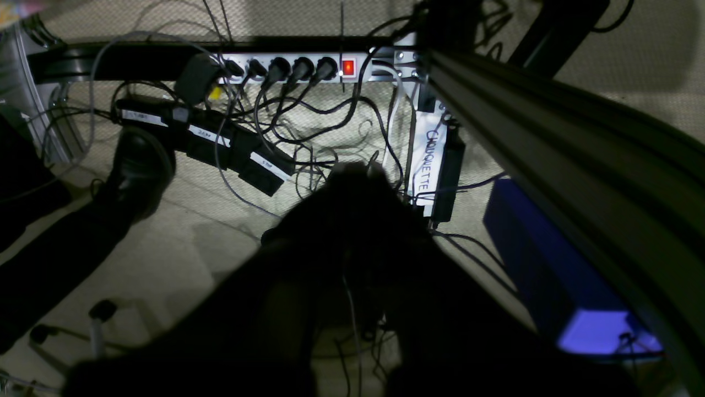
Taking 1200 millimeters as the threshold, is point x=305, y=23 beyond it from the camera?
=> no
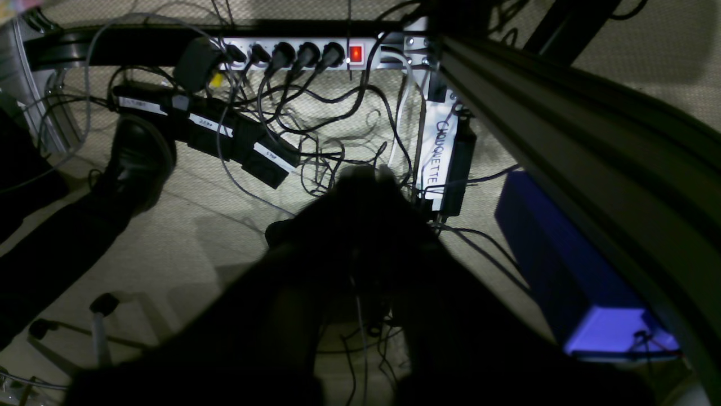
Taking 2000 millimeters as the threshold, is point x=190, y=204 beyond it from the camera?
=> no
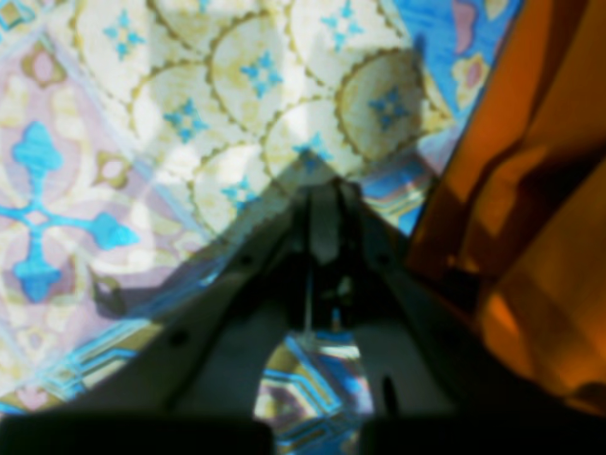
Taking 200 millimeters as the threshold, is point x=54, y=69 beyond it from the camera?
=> no
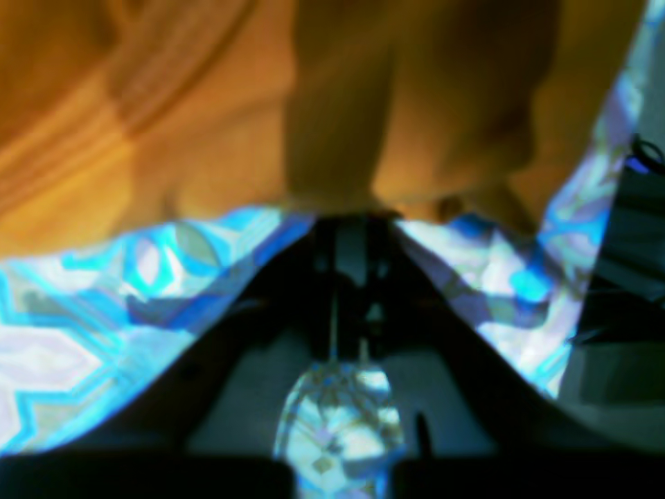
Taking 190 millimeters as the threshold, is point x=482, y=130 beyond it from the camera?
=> no
